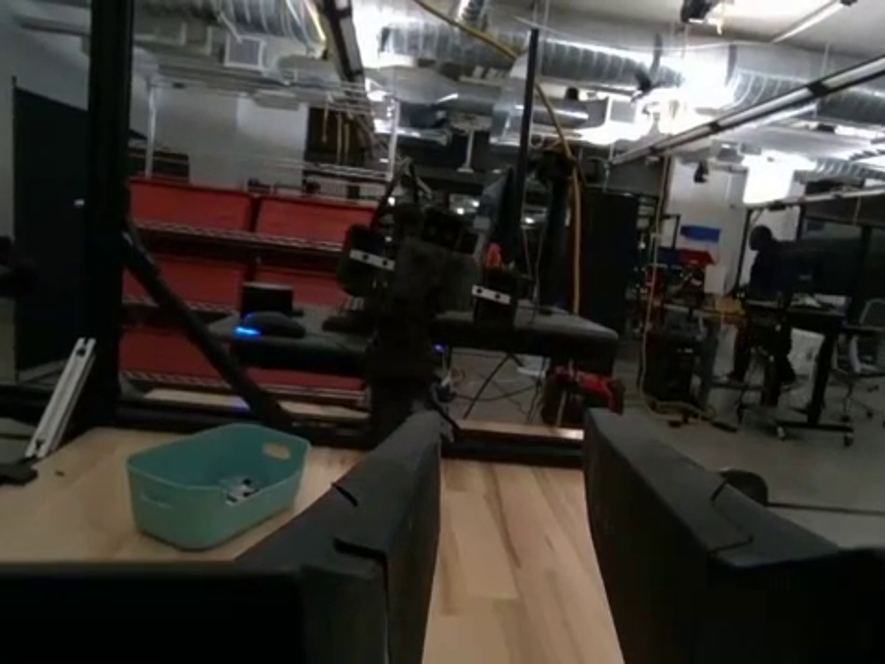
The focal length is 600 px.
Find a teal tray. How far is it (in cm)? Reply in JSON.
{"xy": [194, 509], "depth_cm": 46.6}
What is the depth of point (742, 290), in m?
4.651
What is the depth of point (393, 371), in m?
0.737
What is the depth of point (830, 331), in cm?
405.9
